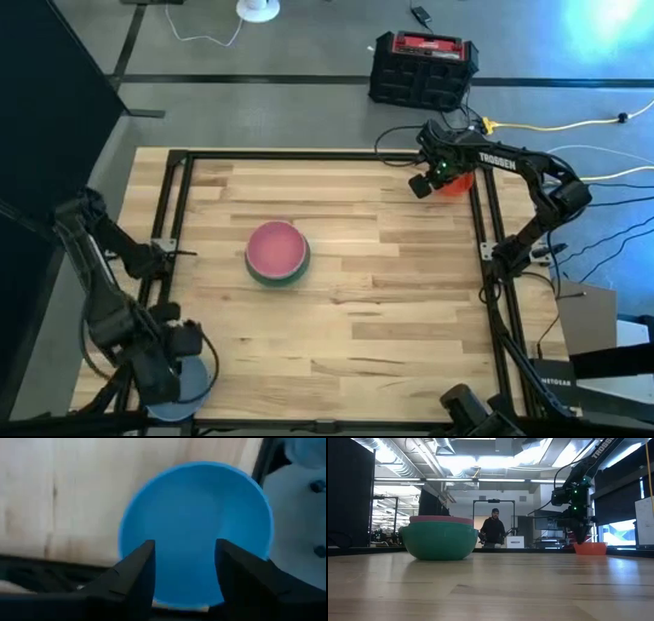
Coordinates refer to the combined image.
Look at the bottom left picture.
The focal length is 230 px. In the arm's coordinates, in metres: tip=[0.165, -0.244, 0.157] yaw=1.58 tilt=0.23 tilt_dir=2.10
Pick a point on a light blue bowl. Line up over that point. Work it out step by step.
Light blue bowl: at (195, 531)
Where the gripper would land: (138, 494)
Offset right in the picture ~ 0.067 m
Offset up in the picture ~ -0.045 m
Picture right, in the arm's axes = (cos(yaw), sin(yaw)) = (cos(1.58), sin(1.58)) = (-0.009, 1.000)
Picture up, in the arm's axes = (-sin(yaw), cos(yaw)) = (-1.000, -0.009)
Move = offset right * picture right + offset up * picture up = 0.067 * (-0.009, 1.000) + (-0.045) * (-1.000, -0.009) = (0.044, 0.067) m
Target = tip + move = (0.165, -0.244) + (0.044, 0.067) = (0.209, -0.177) m
Length of the move = sqrt(0.044**2 + 0.067**2) = 0.080 m
Lined up to begin with (within 0.02 m)? 0.080 >= 0.02, so no
